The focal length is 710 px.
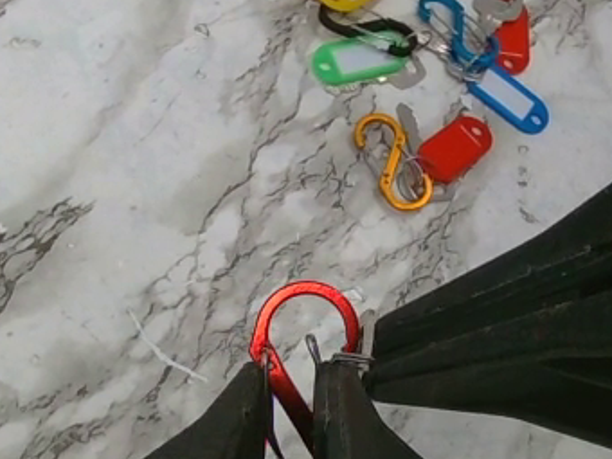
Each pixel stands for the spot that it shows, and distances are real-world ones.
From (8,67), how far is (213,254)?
0.122 metres

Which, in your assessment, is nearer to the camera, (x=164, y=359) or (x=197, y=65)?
(x=164, y=359)

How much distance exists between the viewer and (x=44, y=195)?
0.973ft

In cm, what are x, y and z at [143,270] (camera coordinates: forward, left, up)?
(29.2, 6.7, -1.7)

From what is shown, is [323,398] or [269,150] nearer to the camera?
[323,398]

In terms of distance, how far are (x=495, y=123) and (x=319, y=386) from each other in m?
0.257

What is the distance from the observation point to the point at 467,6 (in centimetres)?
37.9

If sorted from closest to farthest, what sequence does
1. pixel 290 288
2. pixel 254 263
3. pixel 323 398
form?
pixel 323 398 → pixel 290 288 → pixel 254 263

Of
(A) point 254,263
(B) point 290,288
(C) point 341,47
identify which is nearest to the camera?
(B) point 290,288

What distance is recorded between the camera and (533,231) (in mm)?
335

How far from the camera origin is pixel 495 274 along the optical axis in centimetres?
12.0

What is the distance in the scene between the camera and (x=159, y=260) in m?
0.295

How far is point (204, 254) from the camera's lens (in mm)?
299

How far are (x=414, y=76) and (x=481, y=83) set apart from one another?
3.5cm

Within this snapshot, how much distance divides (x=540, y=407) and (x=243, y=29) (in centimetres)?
26.2

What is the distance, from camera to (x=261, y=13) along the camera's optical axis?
0.353 metres

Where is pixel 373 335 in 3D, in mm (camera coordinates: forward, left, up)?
(137, -13, -21)

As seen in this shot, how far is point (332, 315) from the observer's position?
0.300 meters

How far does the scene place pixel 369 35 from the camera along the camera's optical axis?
34.5 centimetres

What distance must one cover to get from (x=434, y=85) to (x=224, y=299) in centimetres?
15.4

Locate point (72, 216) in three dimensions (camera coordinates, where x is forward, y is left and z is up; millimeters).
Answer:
(295, 96, 5)

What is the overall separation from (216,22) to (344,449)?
287mm
